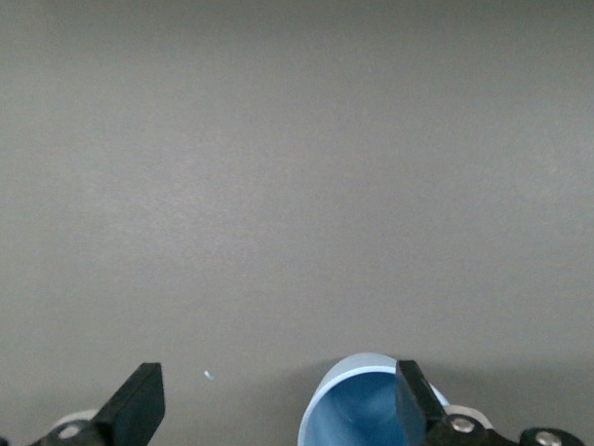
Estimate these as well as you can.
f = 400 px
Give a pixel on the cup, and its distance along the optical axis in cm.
(356, 423), 27.8 cm
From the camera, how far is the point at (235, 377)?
approx. 29.6 cm
